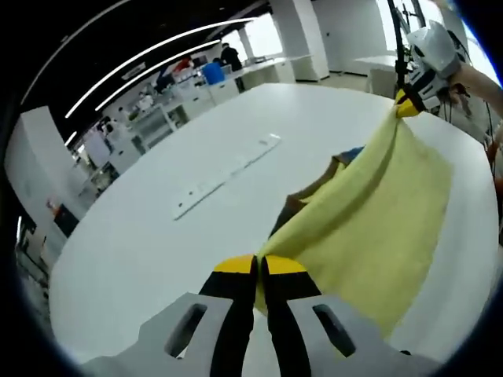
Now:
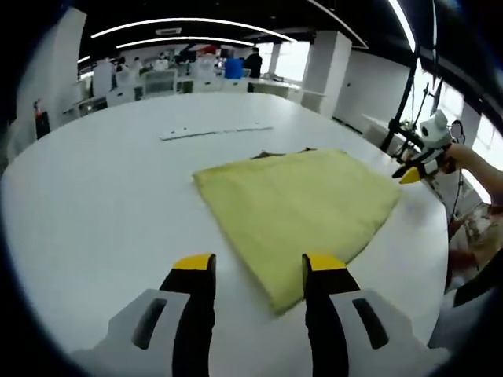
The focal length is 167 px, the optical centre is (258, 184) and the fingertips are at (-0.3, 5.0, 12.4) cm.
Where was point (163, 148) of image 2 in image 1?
[180, 228]
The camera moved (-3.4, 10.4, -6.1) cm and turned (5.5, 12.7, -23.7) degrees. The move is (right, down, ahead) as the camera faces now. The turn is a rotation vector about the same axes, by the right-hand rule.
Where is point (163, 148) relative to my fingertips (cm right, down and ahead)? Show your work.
Match in image 1: (180, 228)
Lens distortion: too large to triangulate
Depth ≈ 27.8 cm
Right of the camera ≈ -18.4 cm
Down from the camera ≈ -7.0 cm
Offset = (right, down, depth) - fingertips = (-18.4, -7.0, 27.8) - (-0.3, 5.0, 12.4) = (-18.1, -12.0, 15.4) cm
Between the fingers? no
